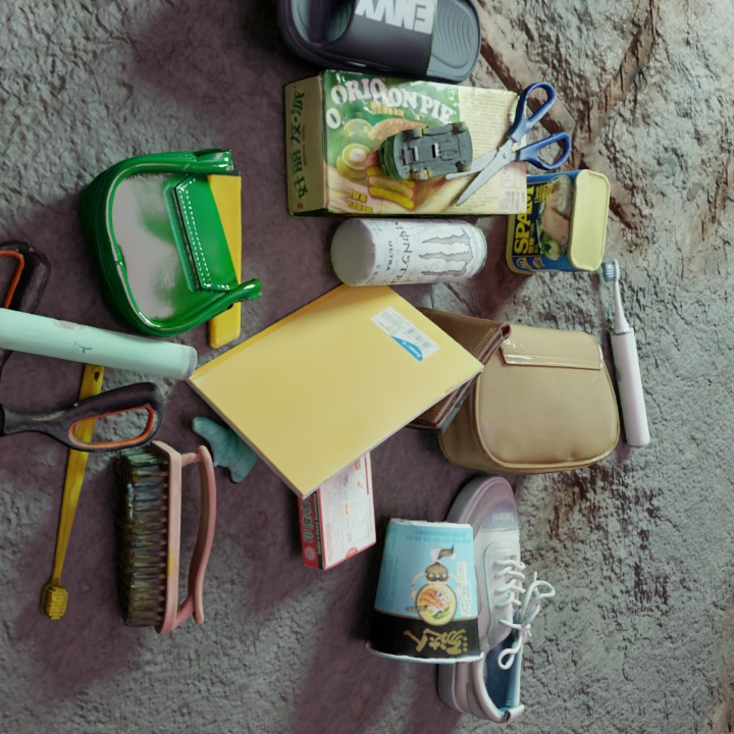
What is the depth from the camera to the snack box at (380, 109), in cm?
83.0
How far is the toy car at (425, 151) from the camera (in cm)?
77.3
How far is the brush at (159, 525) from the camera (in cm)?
71.3
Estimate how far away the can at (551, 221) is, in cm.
93.5
